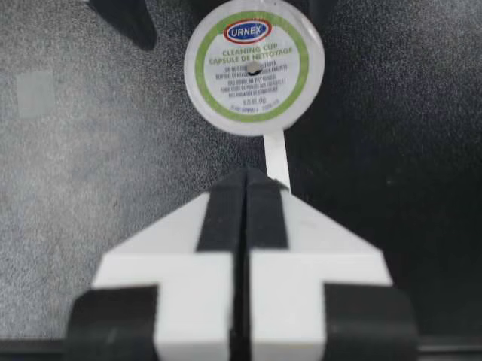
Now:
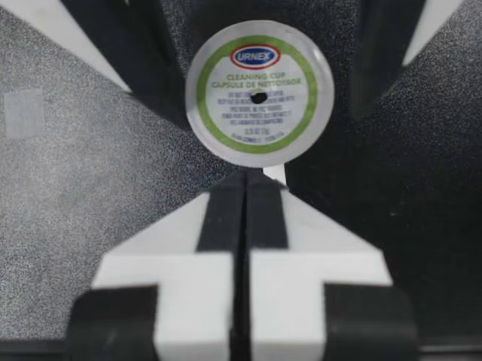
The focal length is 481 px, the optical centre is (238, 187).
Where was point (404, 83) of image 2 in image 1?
[398, 55]
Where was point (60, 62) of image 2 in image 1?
[69, 44]
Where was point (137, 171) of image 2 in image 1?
[144, 146]
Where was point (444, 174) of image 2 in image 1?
[438, 142]
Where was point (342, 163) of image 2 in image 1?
[340, 134]
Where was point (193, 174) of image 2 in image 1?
[197, 147]
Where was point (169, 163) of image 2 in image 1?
[174, 138]
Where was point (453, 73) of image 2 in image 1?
[445, 45]
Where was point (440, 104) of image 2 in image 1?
[433, 75]
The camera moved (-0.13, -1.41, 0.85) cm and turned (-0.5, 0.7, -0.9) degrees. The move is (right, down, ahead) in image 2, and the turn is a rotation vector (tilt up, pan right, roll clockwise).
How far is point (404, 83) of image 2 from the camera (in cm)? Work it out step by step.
Same point in image 1: (398, 55)
Lens distortion: small
Corrected for the turn = (398, 55) rotated by (0.5, -0.7, 0.9) degrees = (394, 53)
Parallax in y = 53 - 83 = -30 px
Pixels from centre = 53 - 187 = -134 px
Depth = (focal length * move down - pixels from centre * move ahead) / parallax = (481 * (-1.41) - (-134) * 0.85) / (-30) = (-678.21 - (-113.9)) / (-30) = -564.31 / (-30) = 18.8 cm
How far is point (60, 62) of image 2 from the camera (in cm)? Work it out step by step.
Same point in image 1: (69, 44)
Lens distortion: small
Corrected for the turn = (69, 44) rotated by (0.5, -0.7, 0.9) degrees = (64, 36)
Parallax in y = 36 - 62 = -26 px
Pixels from centre = 36 - 187 = -151 px
Depth = (focal length * move down - pixels from centre * move ahead) / parallax = (481 * (-1.41) - (-151) * 0.85) / (-26) = (-678.21 - (-128.35)) / (-26) = -549.86 / (-26) = 21.1 cm
